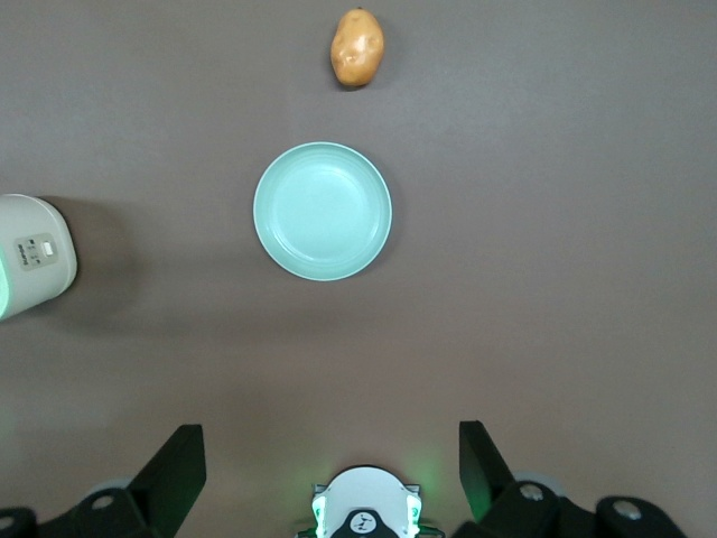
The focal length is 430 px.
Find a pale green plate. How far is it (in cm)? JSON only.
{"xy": [323, 210], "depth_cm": 63.4}
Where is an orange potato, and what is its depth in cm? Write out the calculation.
Location: (356, 46)
Edges: (331, 47), (384, 47)
Apparent size = 384 − 331 = 53 px
Physical size ≈ 6.9 cm
Distance from the camera = focal length × physical size / apparent size = 430 × 6.9 / 53 = 56.0 cm
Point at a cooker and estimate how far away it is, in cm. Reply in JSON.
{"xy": [35, 263], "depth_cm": 56.5}
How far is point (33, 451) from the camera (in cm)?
74.8
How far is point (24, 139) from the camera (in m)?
0.63
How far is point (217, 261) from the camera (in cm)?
66.2
